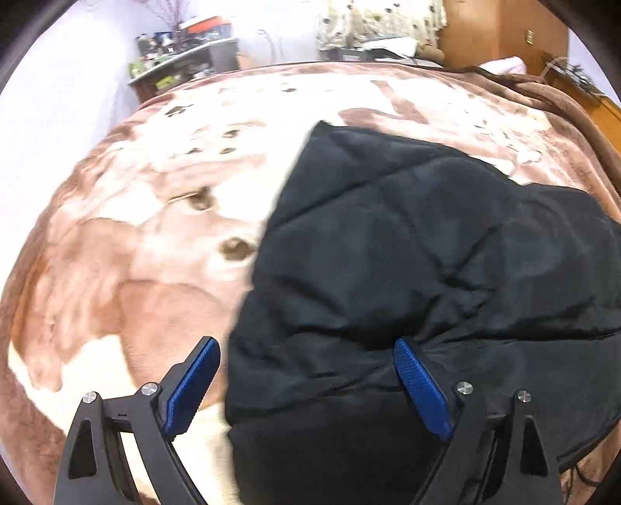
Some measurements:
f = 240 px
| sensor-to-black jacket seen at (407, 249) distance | 5.6 inches |
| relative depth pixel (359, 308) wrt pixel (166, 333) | -2.2 inches |
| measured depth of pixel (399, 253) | 5.6 inches |
